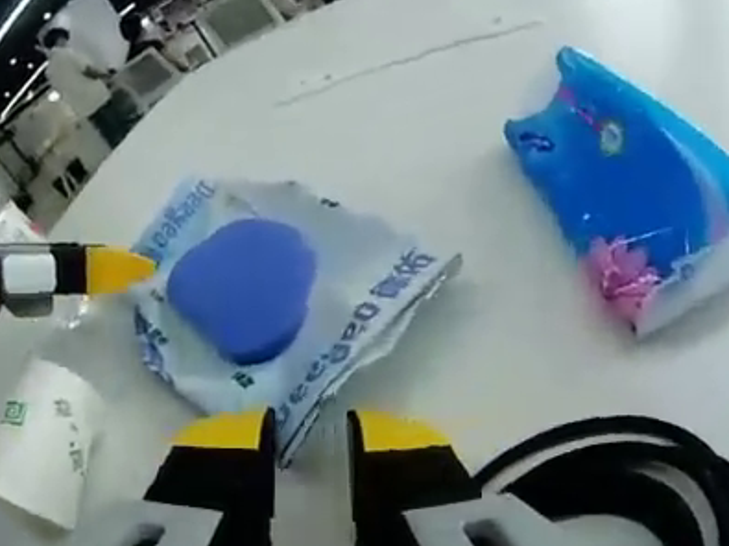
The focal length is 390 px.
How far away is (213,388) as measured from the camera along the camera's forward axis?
0.155 metres

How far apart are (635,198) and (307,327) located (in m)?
0.145

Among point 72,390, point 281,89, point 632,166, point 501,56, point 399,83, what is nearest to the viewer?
point 632,166

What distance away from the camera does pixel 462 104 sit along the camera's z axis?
24.6 cm

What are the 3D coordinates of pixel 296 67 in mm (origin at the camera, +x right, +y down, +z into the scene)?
(-85, -274, 464)

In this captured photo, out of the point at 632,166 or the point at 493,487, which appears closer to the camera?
the point at 493,487

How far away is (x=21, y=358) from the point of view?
265 millimetres

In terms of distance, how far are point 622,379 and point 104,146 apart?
4.462m

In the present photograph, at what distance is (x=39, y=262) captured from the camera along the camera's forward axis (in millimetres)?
161

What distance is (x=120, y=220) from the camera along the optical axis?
1.189 feet

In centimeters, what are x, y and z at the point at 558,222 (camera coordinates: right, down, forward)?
(8.5, -2.0, 15.4)

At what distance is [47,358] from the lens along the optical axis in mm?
245

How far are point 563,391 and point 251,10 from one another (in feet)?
7.542

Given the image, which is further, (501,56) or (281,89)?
(281,89)

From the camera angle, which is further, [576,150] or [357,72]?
[357,72]

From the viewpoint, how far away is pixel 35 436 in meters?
0.122

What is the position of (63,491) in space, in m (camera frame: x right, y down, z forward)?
(-0.133, 0.107, 0.119)

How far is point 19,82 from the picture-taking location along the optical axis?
3.252 meters

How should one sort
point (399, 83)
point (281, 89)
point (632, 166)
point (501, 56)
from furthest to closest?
1. point (281, 89)
2. point (399, 83)
3. point (501, 56)
4. point (632, 166)

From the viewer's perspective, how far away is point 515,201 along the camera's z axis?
17.3 cm

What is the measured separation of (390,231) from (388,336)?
2.09 inches

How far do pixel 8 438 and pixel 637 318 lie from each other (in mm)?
260

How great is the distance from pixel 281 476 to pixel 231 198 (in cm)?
18.0
